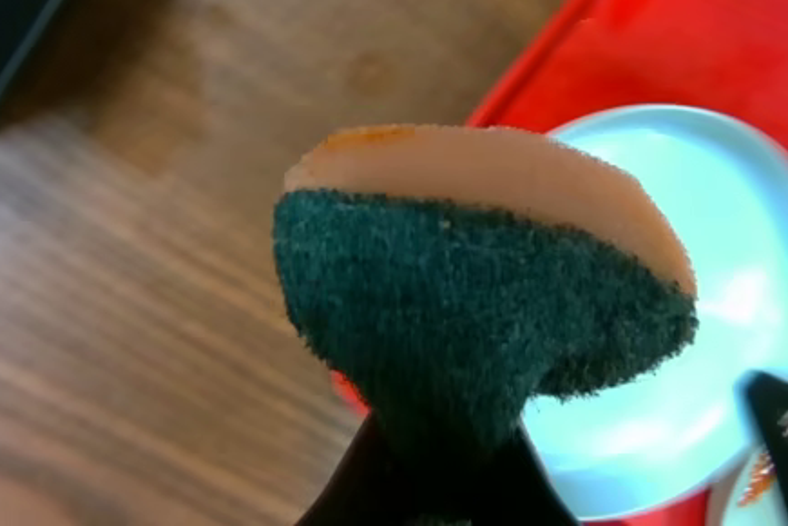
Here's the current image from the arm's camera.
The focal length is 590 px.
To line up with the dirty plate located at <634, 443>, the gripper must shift right.
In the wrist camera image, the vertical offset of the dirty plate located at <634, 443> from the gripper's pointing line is 0.167 metres down.
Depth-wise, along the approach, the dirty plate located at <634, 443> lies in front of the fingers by 0.140 metres.
